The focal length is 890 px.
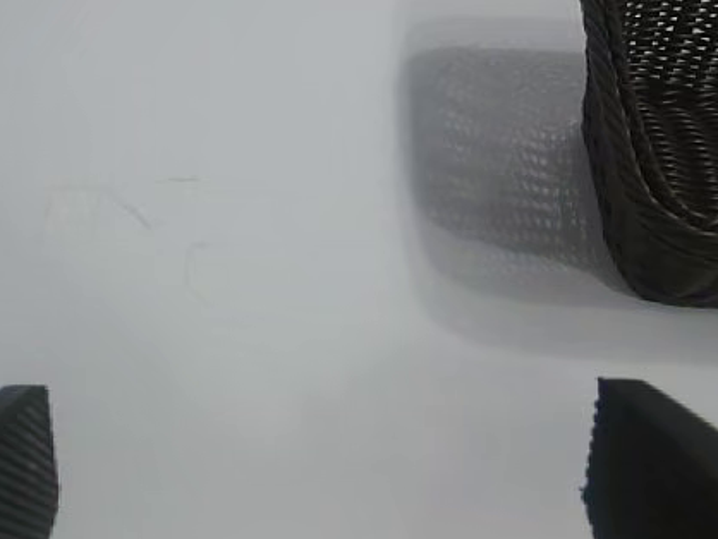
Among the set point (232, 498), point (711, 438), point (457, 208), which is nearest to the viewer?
point (711, 438)

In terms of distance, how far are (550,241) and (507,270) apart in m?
0.031

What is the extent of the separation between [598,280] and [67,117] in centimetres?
29.3

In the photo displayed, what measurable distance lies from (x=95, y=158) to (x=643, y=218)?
27.4cm

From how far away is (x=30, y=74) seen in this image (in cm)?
49.4

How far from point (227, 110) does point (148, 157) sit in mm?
55

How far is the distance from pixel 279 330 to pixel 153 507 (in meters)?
0.096

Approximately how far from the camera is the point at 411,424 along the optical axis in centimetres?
38.6

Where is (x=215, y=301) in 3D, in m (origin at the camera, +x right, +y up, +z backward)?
(-0.067, -0.015, -0.415)

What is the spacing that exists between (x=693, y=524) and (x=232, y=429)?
289mm

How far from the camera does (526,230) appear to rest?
0.457m

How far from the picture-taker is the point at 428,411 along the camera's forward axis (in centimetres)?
39.1

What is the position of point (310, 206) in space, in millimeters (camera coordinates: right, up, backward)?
(-25, 32, -454)

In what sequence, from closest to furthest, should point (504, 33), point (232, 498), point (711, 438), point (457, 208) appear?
point (711, 438) → point (232, 498) → point (457, 208) → point (504, 33)

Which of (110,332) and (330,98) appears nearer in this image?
(110,332)

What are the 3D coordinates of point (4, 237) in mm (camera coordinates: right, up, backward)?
(-172, 15, -425)

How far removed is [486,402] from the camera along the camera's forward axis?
0.396 m

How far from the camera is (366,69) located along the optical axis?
1.711ft

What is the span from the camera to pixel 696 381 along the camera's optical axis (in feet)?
1.349

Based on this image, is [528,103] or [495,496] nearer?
[495,496]

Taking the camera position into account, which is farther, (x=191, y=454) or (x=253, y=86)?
(x=253, y=86)

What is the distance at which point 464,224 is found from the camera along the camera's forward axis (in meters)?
0.456

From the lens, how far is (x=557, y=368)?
1.342 ft
